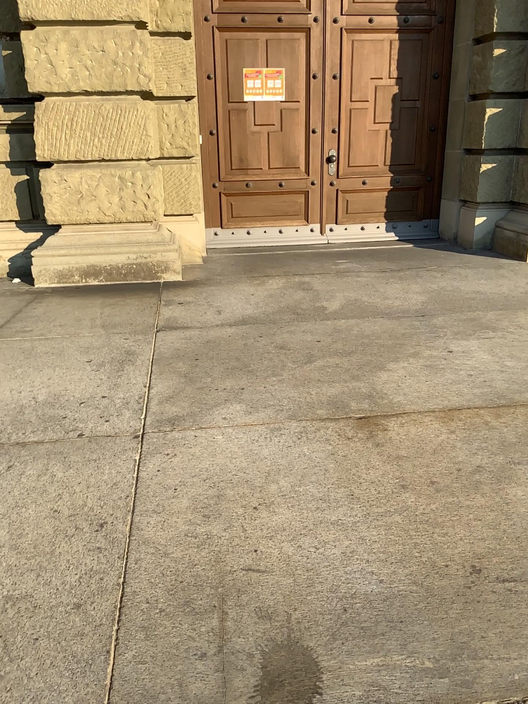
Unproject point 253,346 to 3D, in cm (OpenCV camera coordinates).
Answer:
(-6, 1, 341)

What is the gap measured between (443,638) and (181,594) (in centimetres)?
68

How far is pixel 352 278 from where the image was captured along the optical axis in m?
4.91

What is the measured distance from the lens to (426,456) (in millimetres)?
2236

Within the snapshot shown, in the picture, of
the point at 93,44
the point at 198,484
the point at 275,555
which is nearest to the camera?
the point at 275,555

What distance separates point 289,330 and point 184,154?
81.6 inches

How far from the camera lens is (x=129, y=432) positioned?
247 cm

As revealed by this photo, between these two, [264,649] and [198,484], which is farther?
[198,484]

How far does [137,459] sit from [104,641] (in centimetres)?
88

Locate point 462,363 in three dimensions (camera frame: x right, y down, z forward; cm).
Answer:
(107, 10, 314)

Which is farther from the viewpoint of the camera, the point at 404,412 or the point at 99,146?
the point at 99,146

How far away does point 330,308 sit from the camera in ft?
13.5

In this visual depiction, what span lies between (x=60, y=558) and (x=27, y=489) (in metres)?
0.44

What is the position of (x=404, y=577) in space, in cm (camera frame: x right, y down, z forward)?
(39, 65, 163)

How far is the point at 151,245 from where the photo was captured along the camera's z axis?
4.91m

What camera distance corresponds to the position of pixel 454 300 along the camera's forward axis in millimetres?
4258

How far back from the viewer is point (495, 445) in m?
2.31

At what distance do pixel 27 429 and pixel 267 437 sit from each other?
103 cm

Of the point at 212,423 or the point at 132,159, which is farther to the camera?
the point at 132,159

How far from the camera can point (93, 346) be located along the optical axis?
3459 millimetres

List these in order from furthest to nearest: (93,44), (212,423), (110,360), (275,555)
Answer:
(93,44)
(110,360)
(212,423)
(275,555)

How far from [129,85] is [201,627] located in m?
4.31

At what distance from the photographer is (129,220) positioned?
4.99 meters
